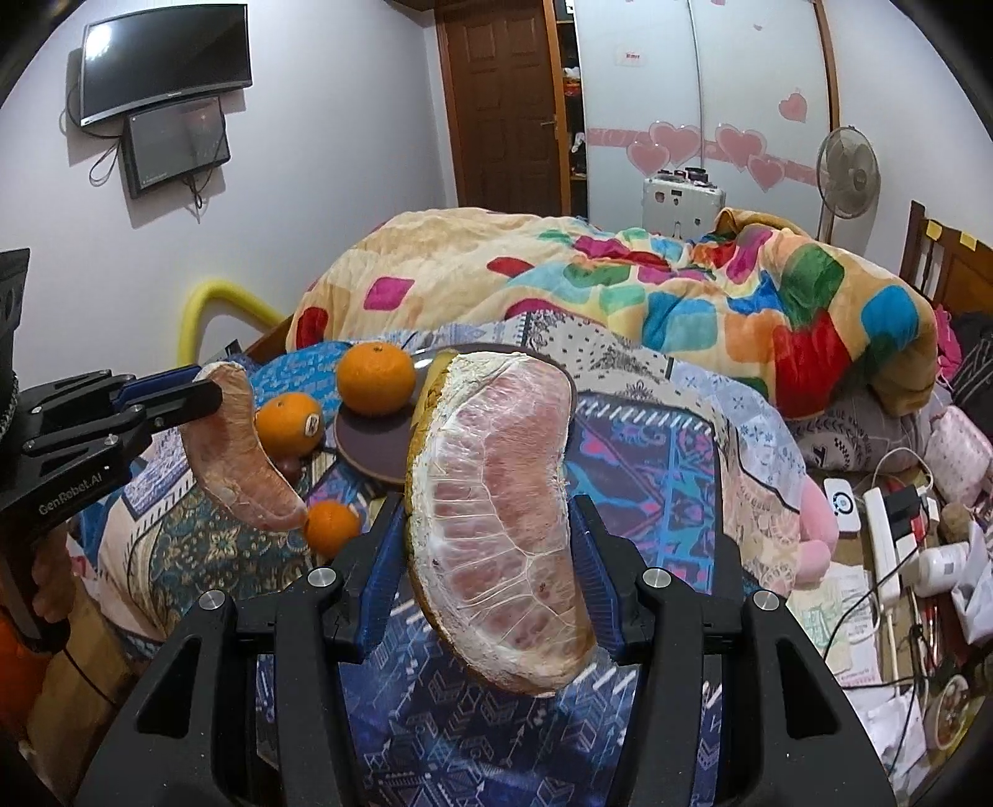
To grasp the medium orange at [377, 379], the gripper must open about 2.5 in.
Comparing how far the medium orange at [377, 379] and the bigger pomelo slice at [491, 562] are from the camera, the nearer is the bigger pomelo slice.
